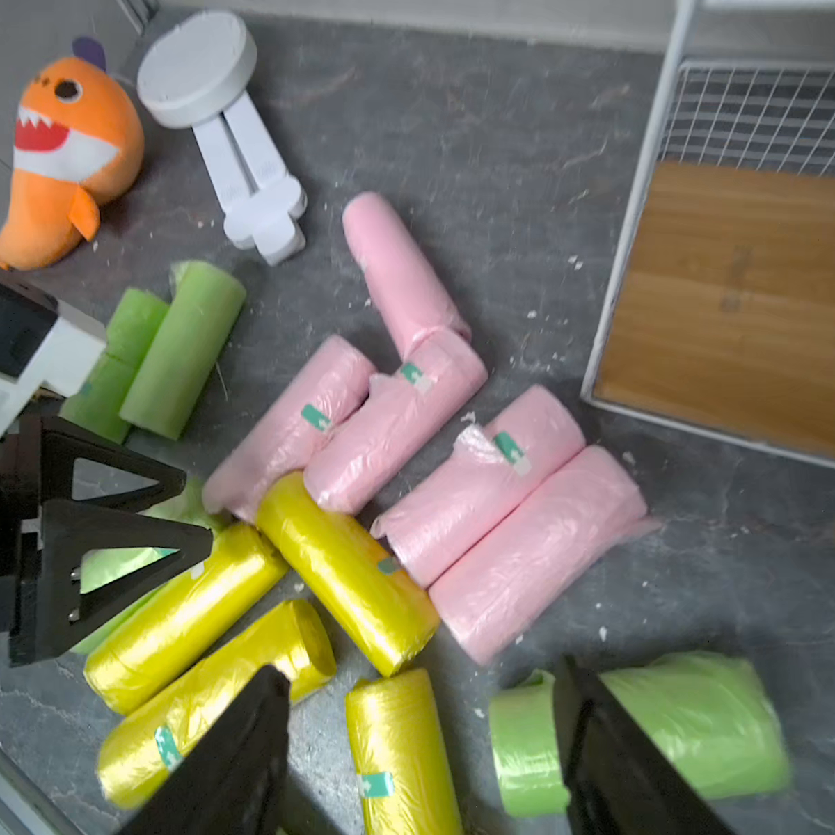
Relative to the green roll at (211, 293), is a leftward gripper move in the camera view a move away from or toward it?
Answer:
toward
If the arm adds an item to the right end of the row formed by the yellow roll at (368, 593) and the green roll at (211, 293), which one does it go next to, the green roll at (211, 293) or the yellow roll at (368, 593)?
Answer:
the yellow roll
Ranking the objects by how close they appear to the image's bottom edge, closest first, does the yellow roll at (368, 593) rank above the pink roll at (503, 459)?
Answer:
yes
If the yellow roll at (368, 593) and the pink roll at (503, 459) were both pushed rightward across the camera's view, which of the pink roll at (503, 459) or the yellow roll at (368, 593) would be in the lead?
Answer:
the pink roll
